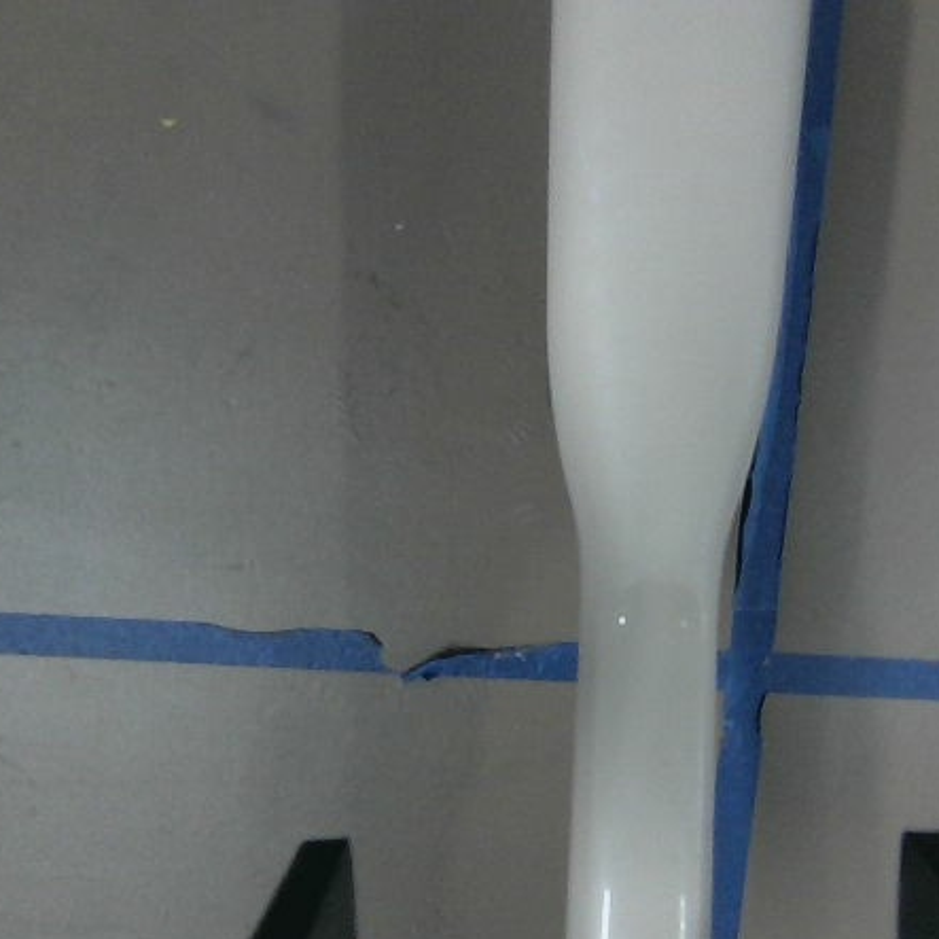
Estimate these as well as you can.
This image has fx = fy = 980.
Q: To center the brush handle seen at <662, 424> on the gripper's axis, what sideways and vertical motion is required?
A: right 0.2 in, then up 2.8 in
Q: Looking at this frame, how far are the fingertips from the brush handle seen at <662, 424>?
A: 2.9 in
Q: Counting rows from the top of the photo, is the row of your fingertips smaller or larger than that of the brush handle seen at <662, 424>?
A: larger
